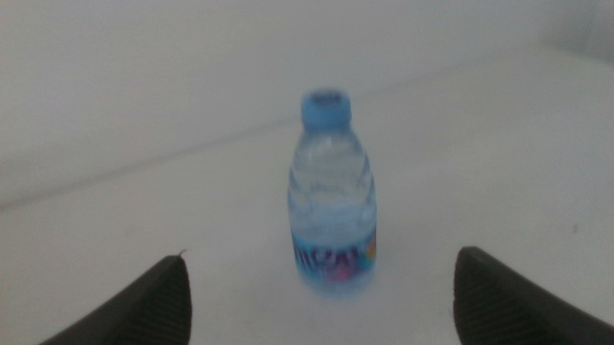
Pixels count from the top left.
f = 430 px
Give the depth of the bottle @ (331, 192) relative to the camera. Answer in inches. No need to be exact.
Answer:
11 inches
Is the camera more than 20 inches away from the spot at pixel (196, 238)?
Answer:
no
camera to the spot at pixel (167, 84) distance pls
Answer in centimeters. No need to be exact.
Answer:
52 centimeters
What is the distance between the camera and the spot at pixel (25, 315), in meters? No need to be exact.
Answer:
0.36 meters
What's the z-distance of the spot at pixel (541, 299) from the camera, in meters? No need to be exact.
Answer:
0.09 meters
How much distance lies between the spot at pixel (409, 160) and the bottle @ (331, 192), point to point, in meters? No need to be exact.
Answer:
0.26 meters
